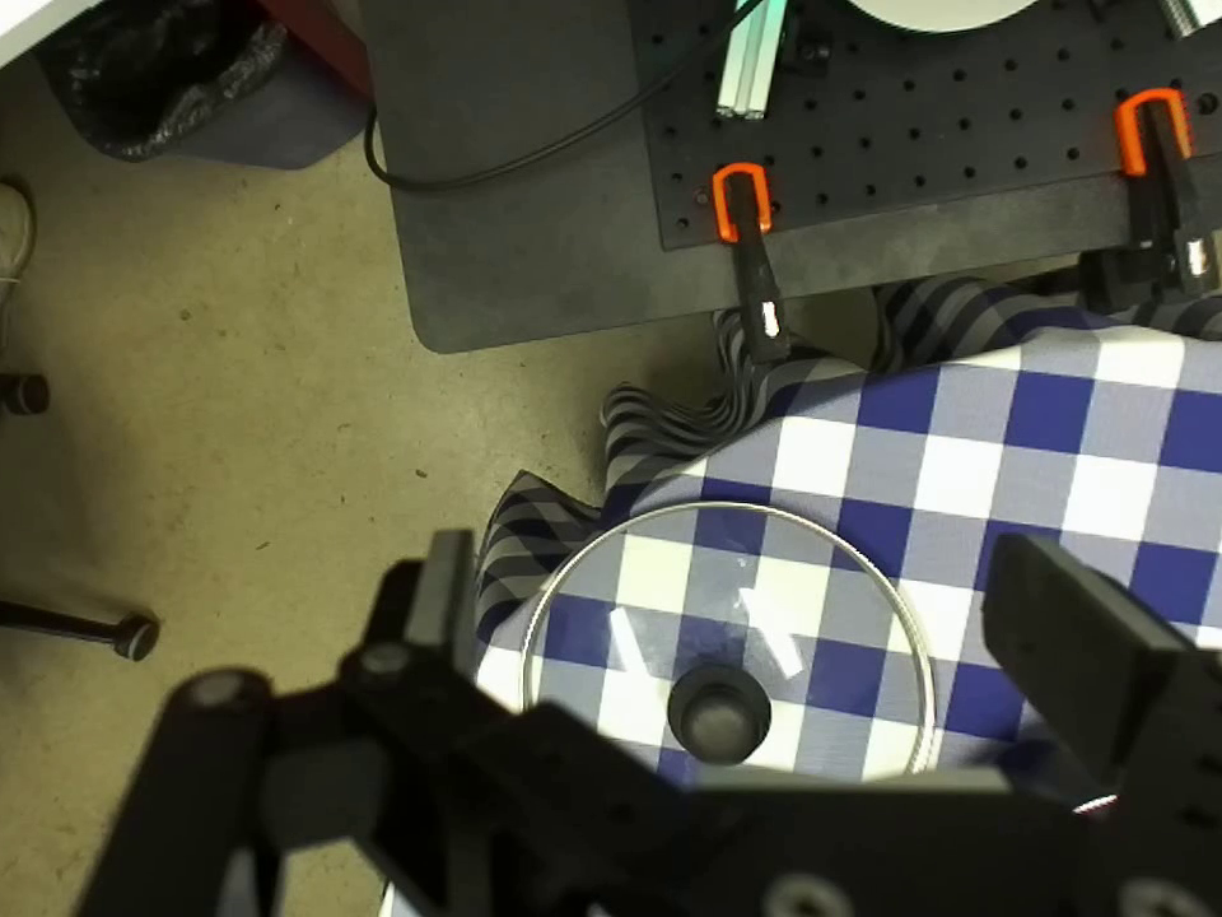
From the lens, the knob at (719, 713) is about 53.4 cm away.
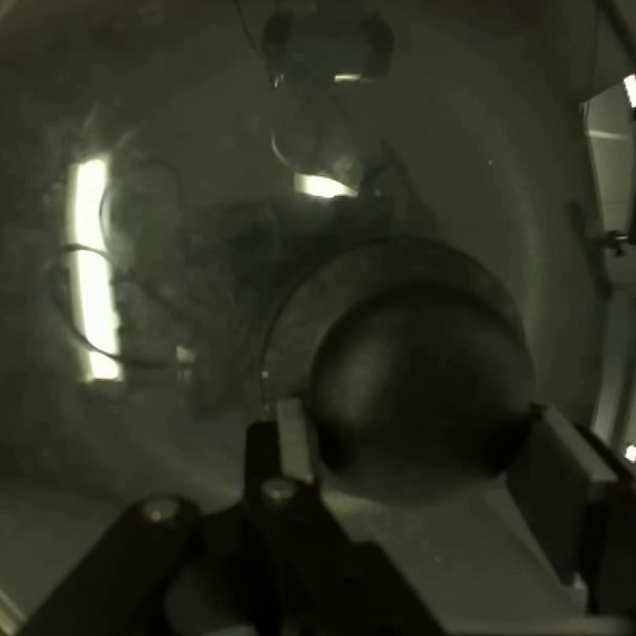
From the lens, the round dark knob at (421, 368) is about 15.4 cm away.
